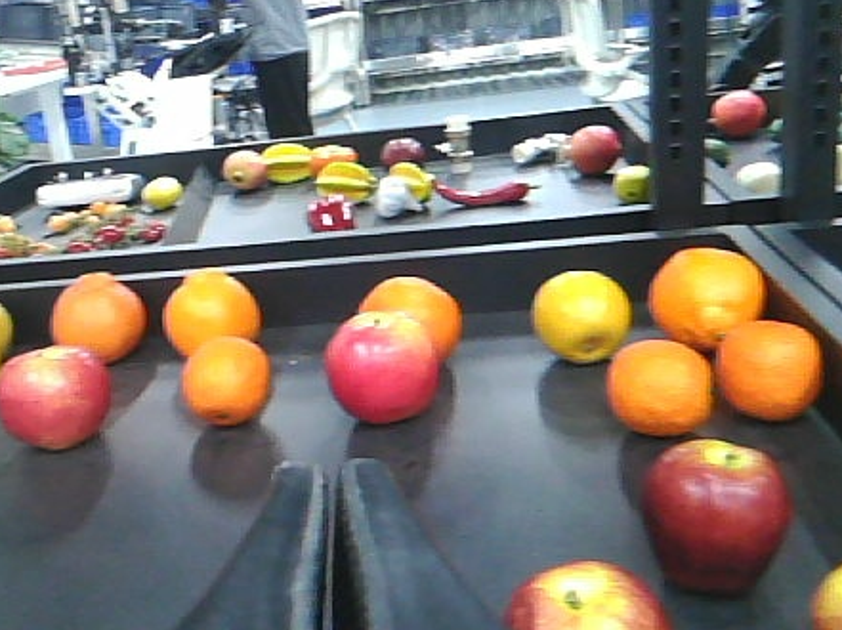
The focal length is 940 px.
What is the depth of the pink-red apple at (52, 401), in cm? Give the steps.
Real size ≈ 8.8 cm
Endpoints: (52, 346), (52, 449)
Apparent size = 449 - 346 = 103 px
Distance from the camera = focal length * real size / apparent size = 940 * 8.8 / 103 = 80.3 cm
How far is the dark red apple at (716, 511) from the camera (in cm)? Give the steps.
Real size ≈ 8.3 cm
Endpoints: (716, 440), (716, 592)
Apparent size = 592 - 440 = 152 px
Distance from the camera = focal length * real size / apparent size = 940 * 8.3 / 152 = 51.3 cm
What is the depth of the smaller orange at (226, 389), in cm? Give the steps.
Real size ≈ 7.6 cm
Endpoints: (226, 336), (226, 424)
Apparent size = 424 - 336 = 88 px
Distance from the camera = focal length * real size / apparent size = 940 * 7.6 / 88 = 81.2 cm
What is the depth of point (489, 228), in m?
1.10
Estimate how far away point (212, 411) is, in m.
0.80
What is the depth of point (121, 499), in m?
0.73
